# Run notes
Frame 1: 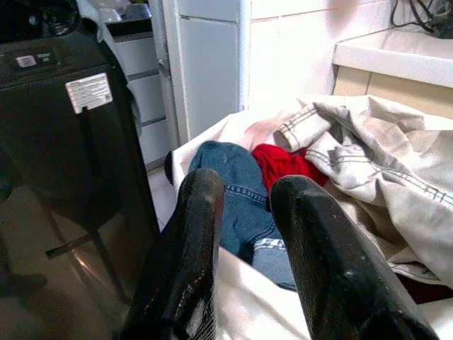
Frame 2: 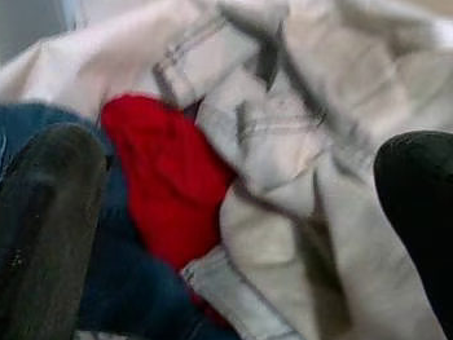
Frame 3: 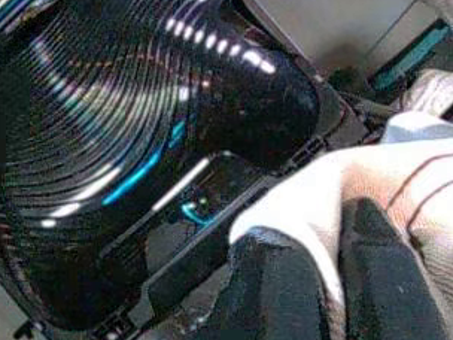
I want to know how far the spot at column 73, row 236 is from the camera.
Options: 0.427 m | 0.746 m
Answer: 0.746 m
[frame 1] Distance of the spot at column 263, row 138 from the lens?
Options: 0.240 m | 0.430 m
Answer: 0.430 m
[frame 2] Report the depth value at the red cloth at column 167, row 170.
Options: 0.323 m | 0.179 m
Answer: 0.323 m
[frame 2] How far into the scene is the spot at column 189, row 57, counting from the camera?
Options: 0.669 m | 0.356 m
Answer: 0.356 m
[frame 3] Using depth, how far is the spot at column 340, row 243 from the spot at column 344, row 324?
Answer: 0.013 m
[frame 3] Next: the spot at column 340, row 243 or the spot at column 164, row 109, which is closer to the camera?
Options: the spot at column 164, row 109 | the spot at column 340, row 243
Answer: the spot at column 340, row 243
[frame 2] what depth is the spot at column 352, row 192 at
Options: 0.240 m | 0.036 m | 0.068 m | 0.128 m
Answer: 0.240 m
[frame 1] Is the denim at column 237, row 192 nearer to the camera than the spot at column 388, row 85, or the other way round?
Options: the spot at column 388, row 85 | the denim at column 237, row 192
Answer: the denim at column 237, row 192
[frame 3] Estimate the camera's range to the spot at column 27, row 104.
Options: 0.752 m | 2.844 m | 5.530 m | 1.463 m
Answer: 0.752 m
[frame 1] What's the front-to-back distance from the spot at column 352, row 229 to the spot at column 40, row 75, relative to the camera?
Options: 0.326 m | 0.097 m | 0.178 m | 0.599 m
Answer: 0.326 m
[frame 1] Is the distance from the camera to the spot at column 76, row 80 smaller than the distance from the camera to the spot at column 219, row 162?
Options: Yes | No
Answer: No
